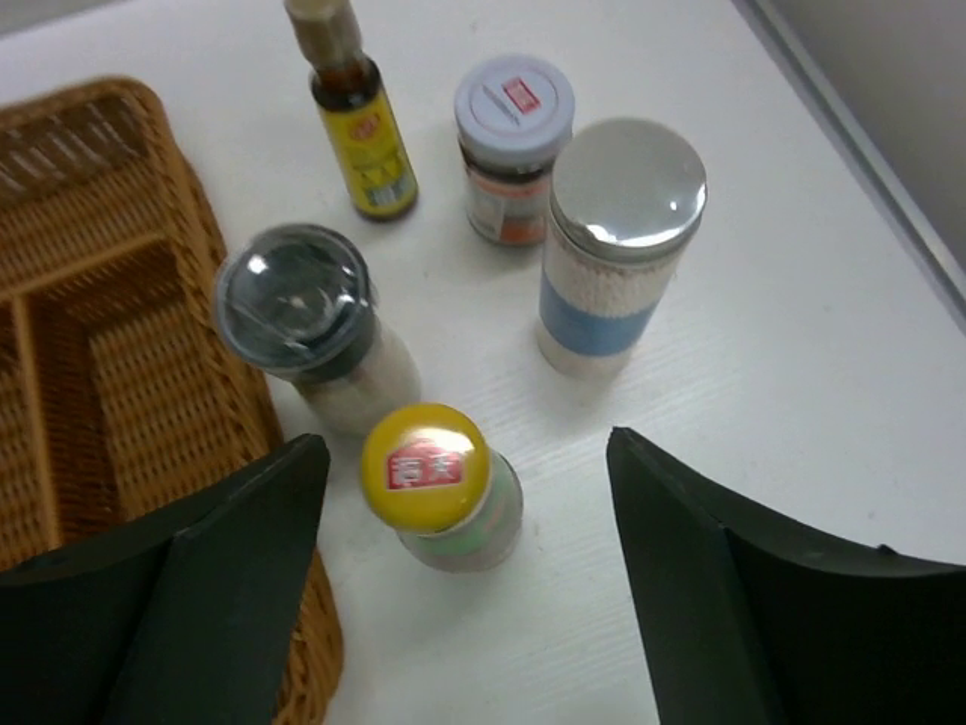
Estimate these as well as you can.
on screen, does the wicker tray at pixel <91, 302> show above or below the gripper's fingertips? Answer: Above.
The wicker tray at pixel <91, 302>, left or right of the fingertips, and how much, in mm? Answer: Left 227 millimetres.
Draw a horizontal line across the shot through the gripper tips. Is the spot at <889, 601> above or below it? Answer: Below.
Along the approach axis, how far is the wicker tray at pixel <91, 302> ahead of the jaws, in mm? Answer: 173 millimetres.
